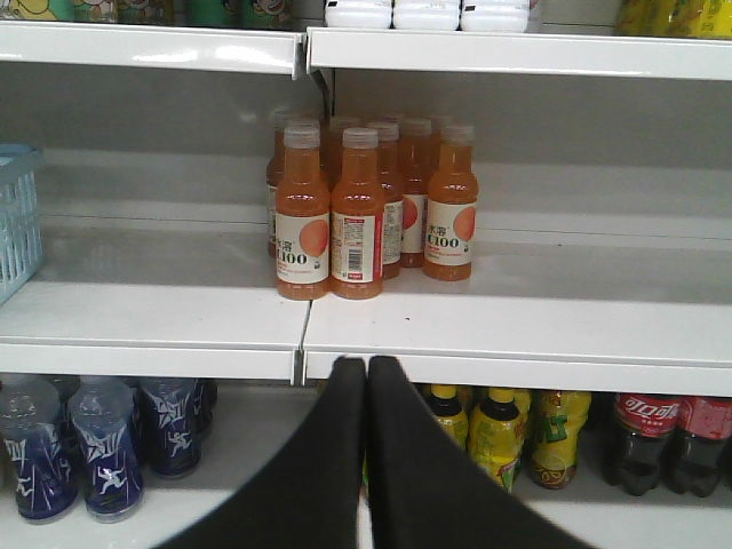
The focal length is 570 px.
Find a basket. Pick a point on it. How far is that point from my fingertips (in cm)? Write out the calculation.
Where the fingertips would meet: pixel (364, 399), depth ~ 12.0 cm
Basket: pixel (21, 252), depth ~ 65.4 cm
Forward = object depth - fingertip depth = 65.4 - 12.0 = 53.4 cm
Right of the fingertips ~ -39.2 cm
Down from the fingertips ~ -3.8 cm
Distance = sqrt(forward**2 + right**2 + down**2) = sqrt(53.4**2 + (-39.2)**2 + (-3.8)**2) = 66.4 cm
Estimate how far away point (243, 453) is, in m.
0.851
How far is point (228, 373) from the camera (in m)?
0.568
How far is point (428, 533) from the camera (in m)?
0.060
